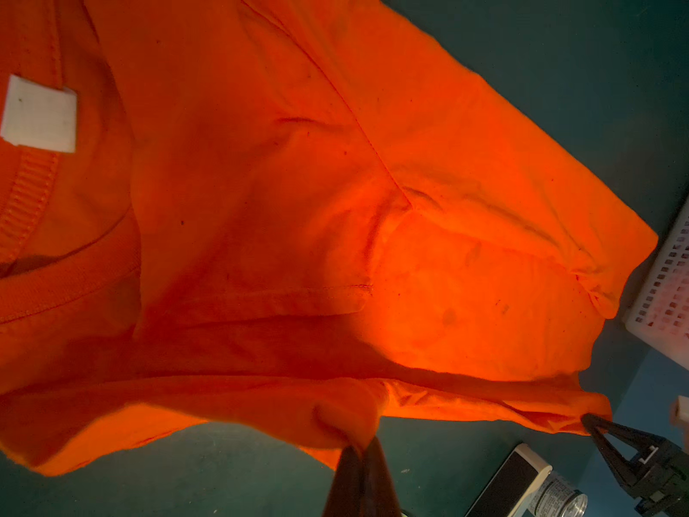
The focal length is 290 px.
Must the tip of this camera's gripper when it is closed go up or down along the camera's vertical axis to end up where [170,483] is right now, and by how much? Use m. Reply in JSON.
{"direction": "down", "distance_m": 0.100}

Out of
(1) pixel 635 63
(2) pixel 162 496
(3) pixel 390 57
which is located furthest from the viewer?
(1) pixel 635 63

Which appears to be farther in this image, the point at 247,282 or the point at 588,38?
the point at 588,38

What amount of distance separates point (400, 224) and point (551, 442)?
479 mm

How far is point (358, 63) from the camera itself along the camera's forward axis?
18.1 centimetres

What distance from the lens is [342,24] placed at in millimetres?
172

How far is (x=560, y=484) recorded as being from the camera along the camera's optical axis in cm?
39.4

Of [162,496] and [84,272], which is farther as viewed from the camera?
[162,496]

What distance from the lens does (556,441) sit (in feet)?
1.48

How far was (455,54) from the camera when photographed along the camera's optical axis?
21.0 centimetres

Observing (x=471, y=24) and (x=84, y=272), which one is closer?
(x=84, y=272)

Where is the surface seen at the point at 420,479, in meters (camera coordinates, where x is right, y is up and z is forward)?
(0.092, -0.247, 0.331)

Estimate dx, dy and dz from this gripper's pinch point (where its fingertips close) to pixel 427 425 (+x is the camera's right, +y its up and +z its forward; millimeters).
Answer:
(88, -118, 216)

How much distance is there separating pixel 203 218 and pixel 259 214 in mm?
31

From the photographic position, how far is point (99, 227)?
0.15 meters

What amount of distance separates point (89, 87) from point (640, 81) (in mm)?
464

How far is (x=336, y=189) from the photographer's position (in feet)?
0.65

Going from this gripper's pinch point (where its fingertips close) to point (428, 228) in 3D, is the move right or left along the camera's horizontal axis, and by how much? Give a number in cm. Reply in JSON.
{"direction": "right", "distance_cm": 6.6}

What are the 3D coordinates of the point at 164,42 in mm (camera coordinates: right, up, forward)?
(-83, 93, 143)

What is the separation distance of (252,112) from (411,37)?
11.3 cm

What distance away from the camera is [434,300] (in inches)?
10.26

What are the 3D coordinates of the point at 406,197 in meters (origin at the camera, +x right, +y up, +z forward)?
(0.047, 0.042, 0.216)

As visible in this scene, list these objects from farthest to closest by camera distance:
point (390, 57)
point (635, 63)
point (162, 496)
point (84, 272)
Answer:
point (635, 63)
point (162, 496)
point (390, 57)
point (84, 272)

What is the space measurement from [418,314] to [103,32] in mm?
252

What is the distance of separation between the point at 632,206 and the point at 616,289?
4.08 inches

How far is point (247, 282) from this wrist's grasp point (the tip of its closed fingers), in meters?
0.12

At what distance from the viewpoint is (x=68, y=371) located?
16.0 cm
